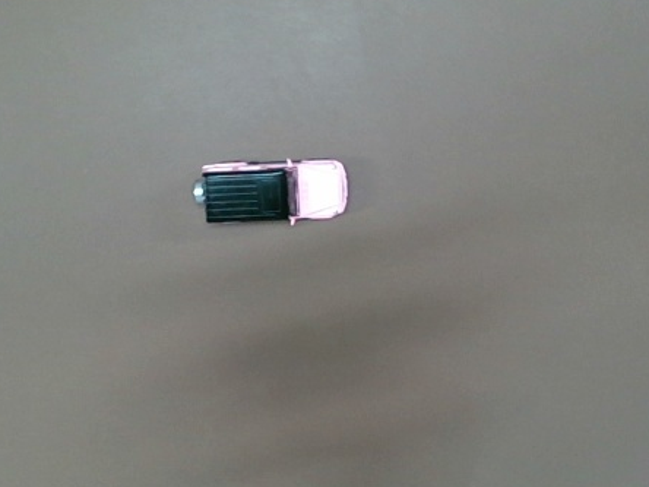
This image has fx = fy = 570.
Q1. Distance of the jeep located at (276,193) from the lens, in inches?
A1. 19.1

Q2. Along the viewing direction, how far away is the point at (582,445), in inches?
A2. 23.1

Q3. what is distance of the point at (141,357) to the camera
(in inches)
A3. 21.8

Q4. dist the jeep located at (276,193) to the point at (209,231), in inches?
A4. 3.4

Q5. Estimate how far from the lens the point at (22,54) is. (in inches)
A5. 19.6

